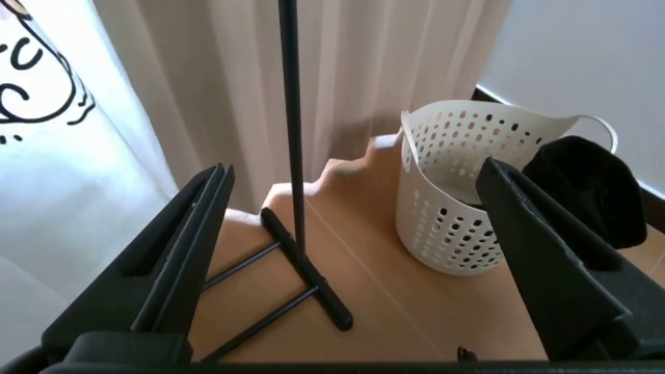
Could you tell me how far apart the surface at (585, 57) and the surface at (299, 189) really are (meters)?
0.983 m

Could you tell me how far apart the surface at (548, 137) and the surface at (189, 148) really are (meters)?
0.875 m

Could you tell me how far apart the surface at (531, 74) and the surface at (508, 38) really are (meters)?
0.146 m

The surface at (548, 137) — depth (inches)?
33.0 in

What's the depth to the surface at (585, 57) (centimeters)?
101.5 cm

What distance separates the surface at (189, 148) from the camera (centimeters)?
80.3 cm

